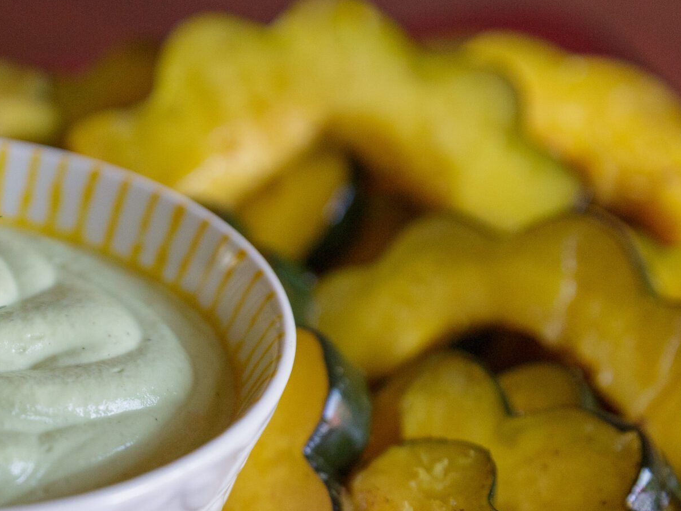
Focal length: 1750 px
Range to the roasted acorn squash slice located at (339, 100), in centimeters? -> roughly 36.6 centimeters
